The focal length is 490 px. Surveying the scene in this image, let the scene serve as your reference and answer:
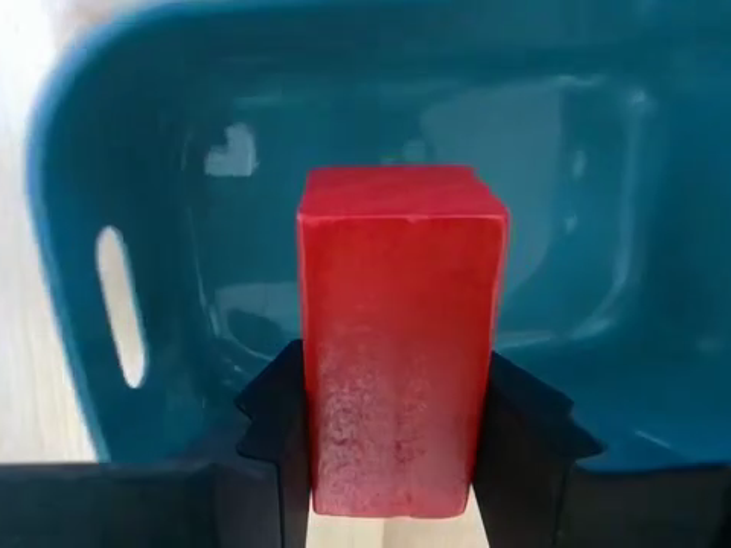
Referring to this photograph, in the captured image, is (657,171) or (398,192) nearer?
(398,192)

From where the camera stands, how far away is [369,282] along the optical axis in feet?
0.237

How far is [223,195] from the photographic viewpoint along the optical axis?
176 millimetres

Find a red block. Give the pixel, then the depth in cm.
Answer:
(399, 329), 7.6 cm

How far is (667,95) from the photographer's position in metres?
0.176

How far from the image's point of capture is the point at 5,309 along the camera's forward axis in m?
0.171

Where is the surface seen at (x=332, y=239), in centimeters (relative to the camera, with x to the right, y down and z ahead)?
(-0.5, -0.5, 7.0)

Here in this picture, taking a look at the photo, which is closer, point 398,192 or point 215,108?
point 398,192

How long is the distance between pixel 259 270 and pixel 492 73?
10.9 centimetres

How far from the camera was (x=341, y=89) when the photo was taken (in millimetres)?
170

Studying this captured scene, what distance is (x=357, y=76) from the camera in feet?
0.553

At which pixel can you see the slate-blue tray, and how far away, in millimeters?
(574, 229), 195 millimeters

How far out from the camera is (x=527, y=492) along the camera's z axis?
6.9 cm

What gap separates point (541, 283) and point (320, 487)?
139 millimetres

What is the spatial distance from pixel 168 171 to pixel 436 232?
0.423 feet

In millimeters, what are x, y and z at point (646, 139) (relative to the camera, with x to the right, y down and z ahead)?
(102, -49, 185)

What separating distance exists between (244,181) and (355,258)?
0.385 feet

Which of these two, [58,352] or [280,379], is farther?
[58,352]

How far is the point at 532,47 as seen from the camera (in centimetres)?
16.6
